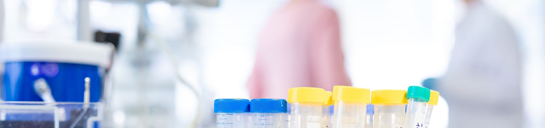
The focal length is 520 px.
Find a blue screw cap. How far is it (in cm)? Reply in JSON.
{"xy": [268, 105], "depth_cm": 48.9}
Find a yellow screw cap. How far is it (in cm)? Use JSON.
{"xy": [351, 94], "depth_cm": 47.5}
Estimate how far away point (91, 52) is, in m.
0.66
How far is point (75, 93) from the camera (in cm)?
64.9
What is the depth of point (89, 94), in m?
0.66
